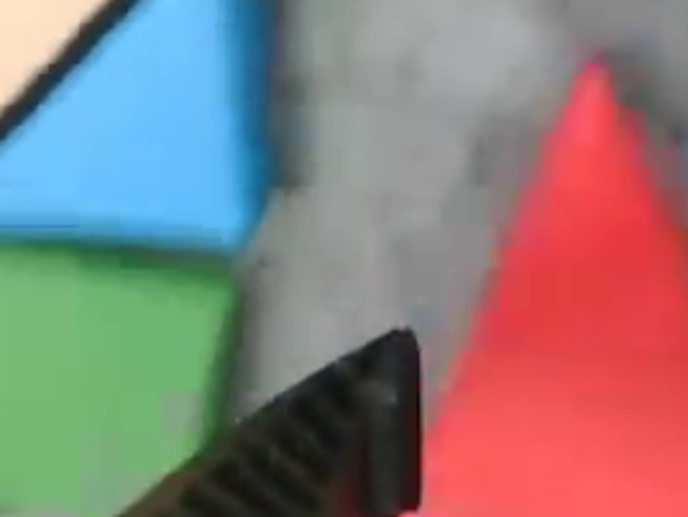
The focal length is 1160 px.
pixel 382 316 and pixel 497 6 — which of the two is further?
pixel 382 316

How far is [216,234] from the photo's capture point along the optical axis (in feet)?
0.400

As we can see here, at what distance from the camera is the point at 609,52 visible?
11.4cm

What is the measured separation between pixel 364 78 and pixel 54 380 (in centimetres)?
4.8

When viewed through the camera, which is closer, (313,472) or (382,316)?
(313,472)

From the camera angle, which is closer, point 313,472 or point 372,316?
point 313,472

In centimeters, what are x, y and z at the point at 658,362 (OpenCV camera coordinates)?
(3.4, 1.1, 12.6)

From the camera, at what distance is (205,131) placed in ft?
0.382

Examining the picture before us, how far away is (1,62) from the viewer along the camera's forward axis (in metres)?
0.114

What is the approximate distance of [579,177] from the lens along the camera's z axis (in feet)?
0.378

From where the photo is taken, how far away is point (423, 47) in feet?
0.384

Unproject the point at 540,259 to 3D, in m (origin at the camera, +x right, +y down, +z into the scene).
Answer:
(0.021, 0.000, 0.121)

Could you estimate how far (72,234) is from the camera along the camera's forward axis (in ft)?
0.416

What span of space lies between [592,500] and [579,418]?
13mm

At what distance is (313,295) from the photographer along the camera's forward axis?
134 millimetres

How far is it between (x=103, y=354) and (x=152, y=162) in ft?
0.079

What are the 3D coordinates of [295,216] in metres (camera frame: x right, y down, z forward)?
(-0.005, -0.005, 0.129)

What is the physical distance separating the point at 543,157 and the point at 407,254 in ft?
0.064

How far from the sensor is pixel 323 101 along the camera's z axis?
0.399ft

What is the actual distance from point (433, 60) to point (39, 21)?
0.038 metres
